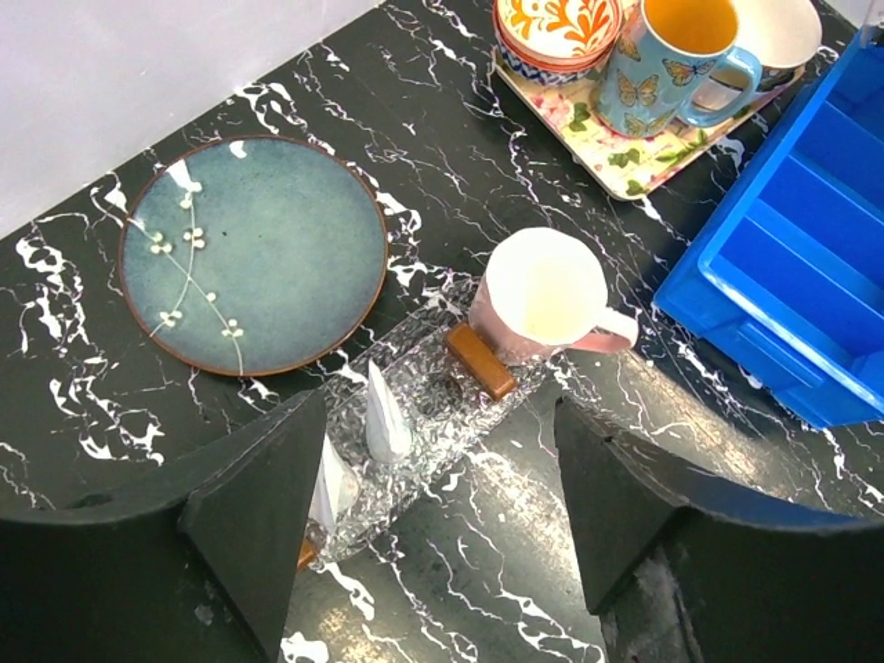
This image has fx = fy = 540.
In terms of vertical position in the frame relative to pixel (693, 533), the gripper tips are further up.
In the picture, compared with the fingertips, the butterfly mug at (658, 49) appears higher.
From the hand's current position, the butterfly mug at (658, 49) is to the right.
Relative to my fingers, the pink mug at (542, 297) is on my right.
